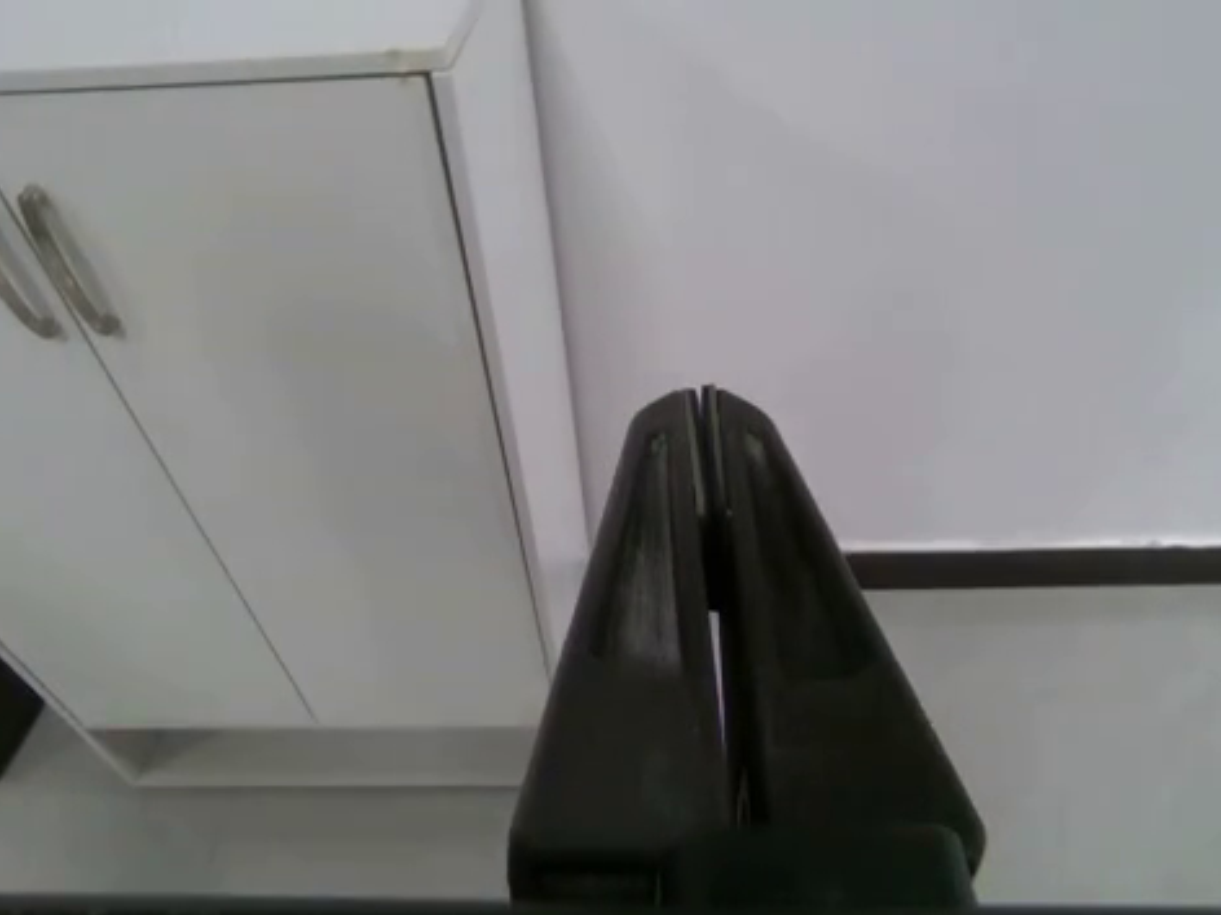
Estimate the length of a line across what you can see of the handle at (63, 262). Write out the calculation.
Physical size ≈ 10.6 cm
Edge pixels: (22, 191), (105, 335)
Apparent size = √((105 − 22)² + (335 − 191)²) = 166 px
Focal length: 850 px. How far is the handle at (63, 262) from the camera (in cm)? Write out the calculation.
Depth = focal length × physical size ÷ apparent size = 850 × 10.6 ÷ 166 = 54.3 cm
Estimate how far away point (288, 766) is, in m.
1.063
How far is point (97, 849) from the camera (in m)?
1.009
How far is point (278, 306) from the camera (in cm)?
57.4
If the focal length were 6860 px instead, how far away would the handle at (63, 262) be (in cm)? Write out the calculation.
Depth = focal length × physical size ÷ apparent size = 6860 × 10.6 ÷ 166 = 438.0 cm
